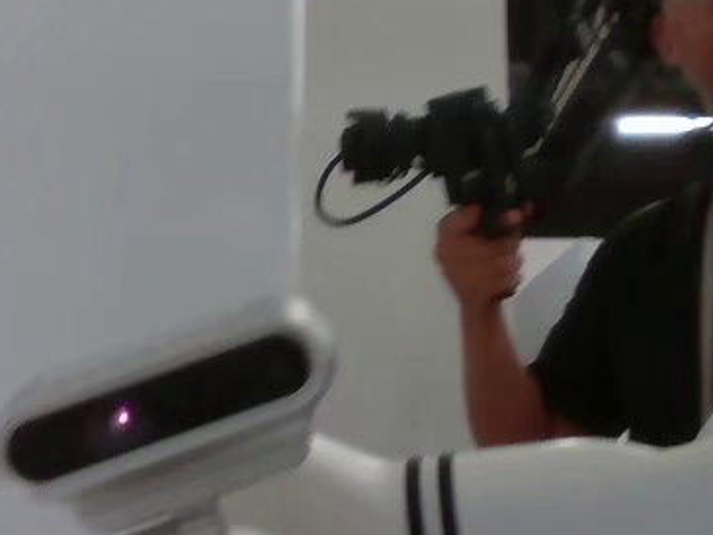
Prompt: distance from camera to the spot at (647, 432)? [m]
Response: Approximately 1.112 m.

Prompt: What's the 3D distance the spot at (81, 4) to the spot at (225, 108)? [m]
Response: 0.126 m or so.

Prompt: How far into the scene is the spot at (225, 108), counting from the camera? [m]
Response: Estimated at 0.771 m.

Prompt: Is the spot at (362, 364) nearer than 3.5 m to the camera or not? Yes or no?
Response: Yes

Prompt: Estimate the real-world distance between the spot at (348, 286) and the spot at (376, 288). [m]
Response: It's about 0.038 m.

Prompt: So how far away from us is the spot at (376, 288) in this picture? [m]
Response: The camera is 1.664 m from the spot at (376, 288).

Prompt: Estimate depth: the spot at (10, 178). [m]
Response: Roughly 0.763 m from the viewpoint.

